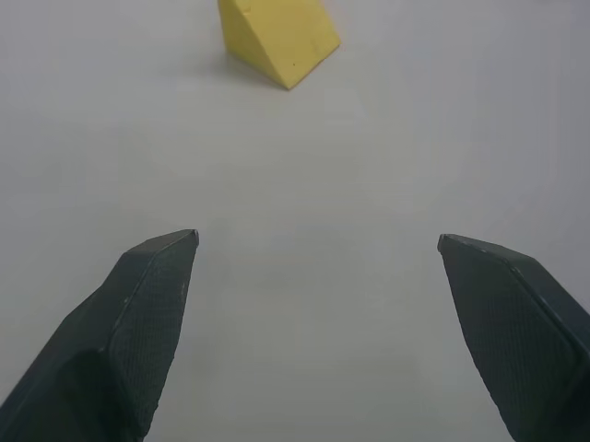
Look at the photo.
camera depth of point <312, 56> - 20.2 centimetres
camera depth of point <322, 43> - 20.3 centimetres
camera depth of point <528, 287> - 6.5 centimetres
camera depth of point <117, 292> - 6.3 centimetres
camera depth of point <547, 319> - 6.0 centimetres
camera depth of point <123, 323> - 5.9 centimetres
